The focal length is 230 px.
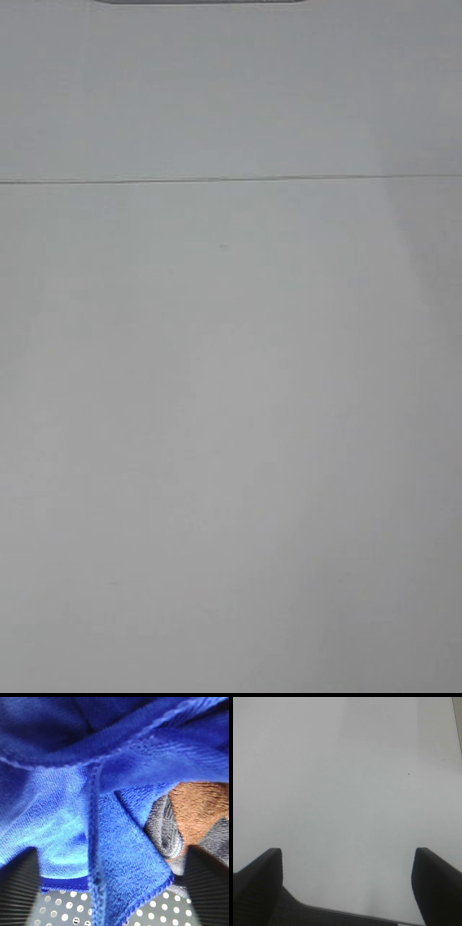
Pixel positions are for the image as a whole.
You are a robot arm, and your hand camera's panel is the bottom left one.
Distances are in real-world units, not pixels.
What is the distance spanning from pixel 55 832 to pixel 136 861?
64 millimetres

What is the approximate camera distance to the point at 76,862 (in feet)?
0.64

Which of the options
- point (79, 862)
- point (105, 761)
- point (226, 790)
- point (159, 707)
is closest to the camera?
point (159, 707)

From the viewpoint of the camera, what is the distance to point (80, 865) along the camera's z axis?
198 millimetres

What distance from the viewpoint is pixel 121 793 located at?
0.448 feet

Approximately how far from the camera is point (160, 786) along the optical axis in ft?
0.45

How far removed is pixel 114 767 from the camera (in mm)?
108

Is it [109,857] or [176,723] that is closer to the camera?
[176,723]

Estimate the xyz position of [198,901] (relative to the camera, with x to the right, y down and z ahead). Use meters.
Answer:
(0.037, 0.040, 0.108)

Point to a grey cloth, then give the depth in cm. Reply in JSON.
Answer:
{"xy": [164, 825], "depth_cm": 15.3}

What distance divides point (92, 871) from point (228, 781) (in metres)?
0.07

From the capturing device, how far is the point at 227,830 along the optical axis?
0.15m

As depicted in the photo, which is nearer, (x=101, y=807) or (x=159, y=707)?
(x=159, y=707)

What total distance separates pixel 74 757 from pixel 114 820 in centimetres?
6.1

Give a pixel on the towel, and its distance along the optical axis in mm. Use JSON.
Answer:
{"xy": [55, 816], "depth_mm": 158}

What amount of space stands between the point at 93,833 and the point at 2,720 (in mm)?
56

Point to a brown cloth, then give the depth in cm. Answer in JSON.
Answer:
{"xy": [217, 804], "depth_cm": 13.1}

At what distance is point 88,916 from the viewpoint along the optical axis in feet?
0.68

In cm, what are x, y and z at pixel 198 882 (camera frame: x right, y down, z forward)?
(3.7, 3.1, 10.6)

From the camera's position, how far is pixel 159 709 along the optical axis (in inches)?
3.19
